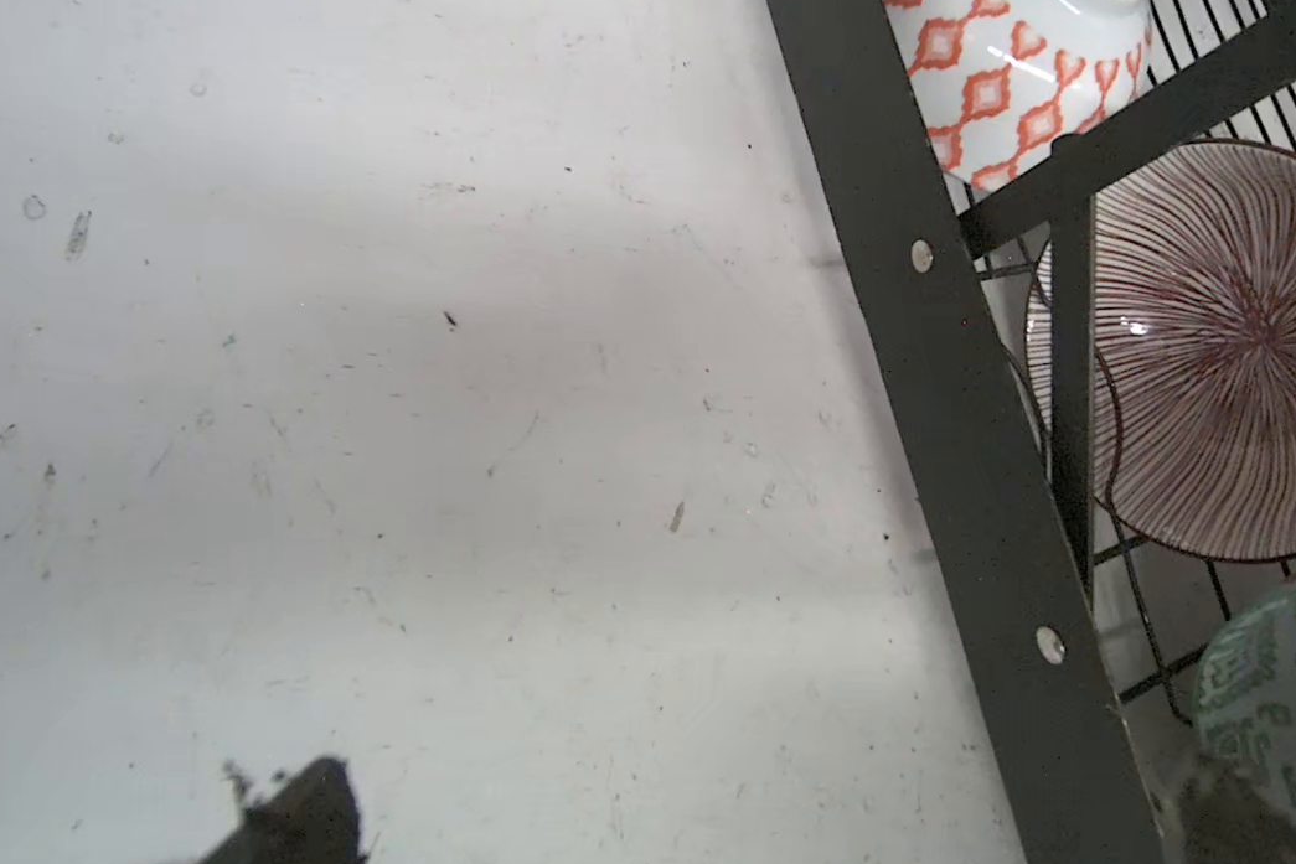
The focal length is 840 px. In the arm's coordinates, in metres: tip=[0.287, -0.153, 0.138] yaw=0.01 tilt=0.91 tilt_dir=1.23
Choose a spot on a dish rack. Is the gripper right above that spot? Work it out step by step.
Dish rack: pixel (939, 361)
Where the gripper would land: (536, 727)
Error right in the picture ≈ 0.083 m
Error up in the picture ≈ 0.080 m
Picture right, in the arm's axes = (cos(yaw), sin(yaw)) = (cos(0.01), sin(0.01)) = (1.000, 0.010)
Picture up, in the arm's axes = (-sin(yaw), cos(yaw)) = (-0.010, 1.000)
Move = error right × picture right + error up × picture up = 0.083 × (1.000, 0.010) + 0.080 × (-0.010, 1.000) = (0.082, 0.081) m
New position = tip + move = (0.287, -0.153) + (0.082, 0.081) = (0.369, -0.072) m
Distance to move = √(0.082² + 0.081²) = 0.115 m
Lined up (within 0.02 m)? 0.115 ≥ 0.02, so no
